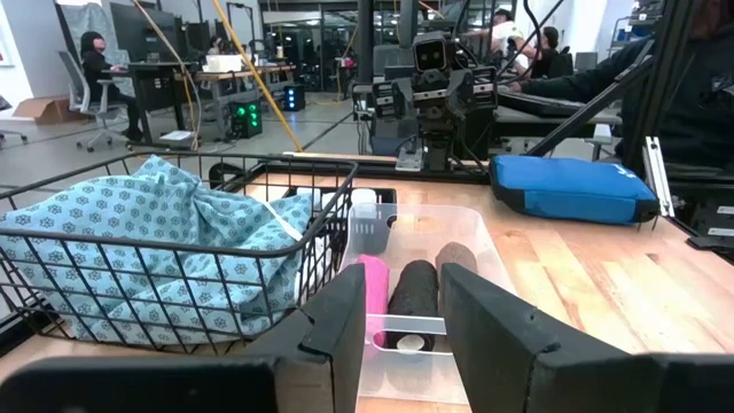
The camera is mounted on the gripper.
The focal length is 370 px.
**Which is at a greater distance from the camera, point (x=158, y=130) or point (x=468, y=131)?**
Point (x=158, y=130)

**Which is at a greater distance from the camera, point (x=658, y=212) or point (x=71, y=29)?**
Point (x=71, y=29)

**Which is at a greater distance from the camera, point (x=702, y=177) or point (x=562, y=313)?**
Point (x=702, y=177)

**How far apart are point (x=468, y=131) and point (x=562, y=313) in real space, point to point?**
0.853 m

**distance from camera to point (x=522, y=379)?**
0.062 m

